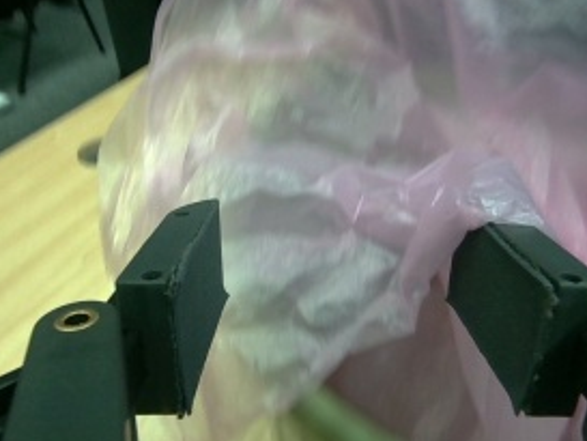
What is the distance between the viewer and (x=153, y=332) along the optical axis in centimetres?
7.6

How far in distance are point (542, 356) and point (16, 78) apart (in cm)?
222.6

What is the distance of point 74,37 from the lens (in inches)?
85.38

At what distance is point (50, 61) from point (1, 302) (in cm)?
197.4

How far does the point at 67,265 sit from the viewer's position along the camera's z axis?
1.298 feet

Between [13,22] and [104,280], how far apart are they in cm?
241.7

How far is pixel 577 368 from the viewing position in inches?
3.00

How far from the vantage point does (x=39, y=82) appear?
6.180 ft

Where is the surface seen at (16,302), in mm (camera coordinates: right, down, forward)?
(-218, 64, 368)

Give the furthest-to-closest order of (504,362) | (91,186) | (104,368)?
1. (91,186)
2. (504,362)
3. (104,368)

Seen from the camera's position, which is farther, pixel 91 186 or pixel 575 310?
pixel 91 186

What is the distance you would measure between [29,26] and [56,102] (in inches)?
12.84

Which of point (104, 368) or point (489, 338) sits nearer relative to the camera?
point (104, 368)

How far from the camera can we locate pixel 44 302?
36.8cm

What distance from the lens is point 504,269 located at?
0.288 feet

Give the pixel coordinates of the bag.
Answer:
(362, 134)

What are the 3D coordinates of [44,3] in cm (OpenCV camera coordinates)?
(-124.2, -108.2, 235.3)

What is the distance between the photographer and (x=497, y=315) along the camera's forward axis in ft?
0.294
